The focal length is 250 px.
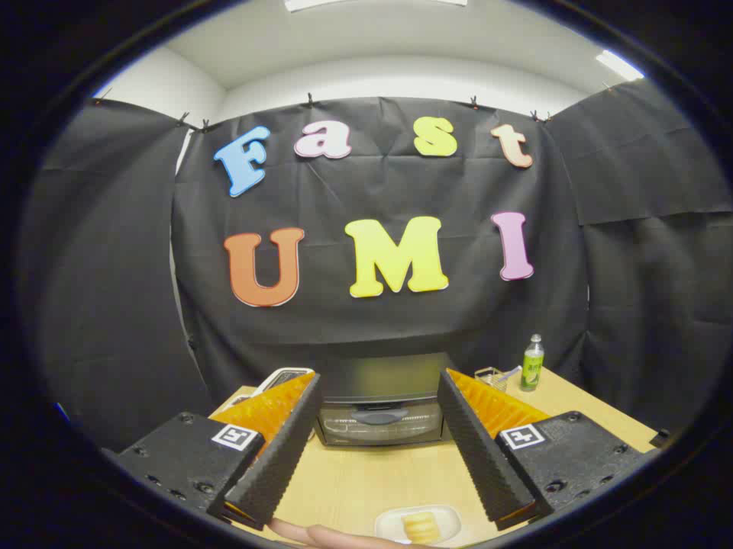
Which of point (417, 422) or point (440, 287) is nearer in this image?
point (417, 422)

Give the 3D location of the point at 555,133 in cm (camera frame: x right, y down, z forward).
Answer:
(96.3, -87.9, 80.2)

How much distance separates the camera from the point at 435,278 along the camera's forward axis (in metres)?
0.828

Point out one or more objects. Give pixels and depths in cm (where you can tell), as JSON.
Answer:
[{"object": "small white plate", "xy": [388, 527]}, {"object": "glass-fronted door", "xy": [385, 415]}, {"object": "small clear container", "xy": [492, 377]}, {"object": "green-labelled bottle", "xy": [534, 364], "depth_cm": 54.1}, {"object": "pale wooden table", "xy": [360, 481]}]

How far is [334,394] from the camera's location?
0.434 metres

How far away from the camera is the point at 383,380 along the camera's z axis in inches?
19.10

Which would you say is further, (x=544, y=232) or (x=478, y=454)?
(x=544, y=232)

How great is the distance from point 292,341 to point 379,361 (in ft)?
1.148

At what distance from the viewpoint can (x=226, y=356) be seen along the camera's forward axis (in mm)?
802

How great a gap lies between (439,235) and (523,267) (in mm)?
354

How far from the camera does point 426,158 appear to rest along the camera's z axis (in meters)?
0.875

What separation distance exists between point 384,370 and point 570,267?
3.076 feet

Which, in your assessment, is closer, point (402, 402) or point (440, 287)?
point (402, 402)

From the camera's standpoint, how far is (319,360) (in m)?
0.794

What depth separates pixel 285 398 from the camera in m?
0.106

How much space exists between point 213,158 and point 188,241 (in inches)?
17.75

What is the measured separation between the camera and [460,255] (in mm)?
837

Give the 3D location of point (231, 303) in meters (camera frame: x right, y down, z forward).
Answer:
(-0.491, 0.116, 0.810)
